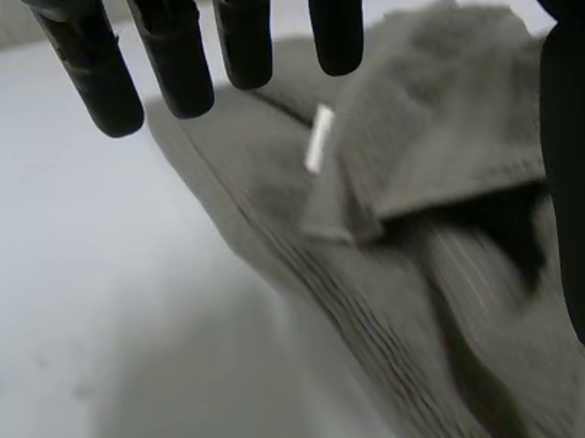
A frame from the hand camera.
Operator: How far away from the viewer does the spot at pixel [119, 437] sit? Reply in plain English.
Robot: The z-distance from the camera to the spot at pixel [119, 437] is 22.0 cm.
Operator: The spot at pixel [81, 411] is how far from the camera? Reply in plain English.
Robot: The z-distance from the camera to the spot at pixel [81, 411] is 23.0 cm.
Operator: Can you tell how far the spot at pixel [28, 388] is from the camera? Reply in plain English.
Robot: The photo places the spot at pixel [28, 388] at a depth of 24.0 cm.
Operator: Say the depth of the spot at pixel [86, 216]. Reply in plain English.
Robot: The camera is separated from the spot at pixel [86, 216] by 32.6 cm.
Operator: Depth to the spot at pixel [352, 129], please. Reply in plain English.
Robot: The photo places the spot at pixel [352, 129] at a depth of 29.1 cm.
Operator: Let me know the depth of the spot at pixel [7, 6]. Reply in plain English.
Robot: In this image, the depth of the spot at pixel [7, 6] is roughly 67.8 cm.
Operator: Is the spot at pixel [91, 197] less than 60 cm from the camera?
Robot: Yes
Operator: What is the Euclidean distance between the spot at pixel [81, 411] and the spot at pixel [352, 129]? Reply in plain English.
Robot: The spot at pixel [81, 411] and the spot at pixel [352, 129] are 17.8 cm apart.
